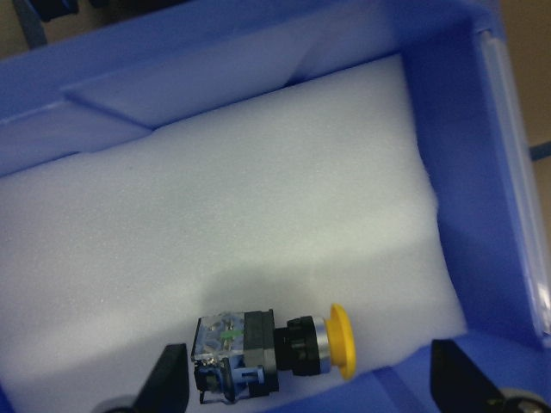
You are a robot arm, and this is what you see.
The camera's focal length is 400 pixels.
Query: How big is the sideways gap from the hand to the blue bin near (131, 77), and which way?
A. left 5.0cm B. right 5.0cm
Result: A
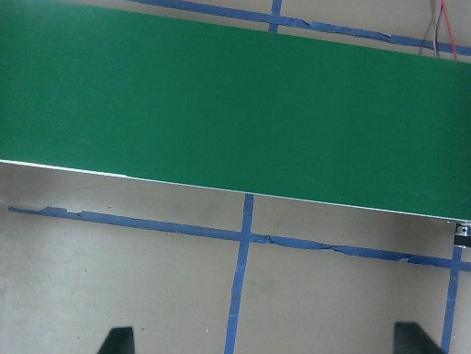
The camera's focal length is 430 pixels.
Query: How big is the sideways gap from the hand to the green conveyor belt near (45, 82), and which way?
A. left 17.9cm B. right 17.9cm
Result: A
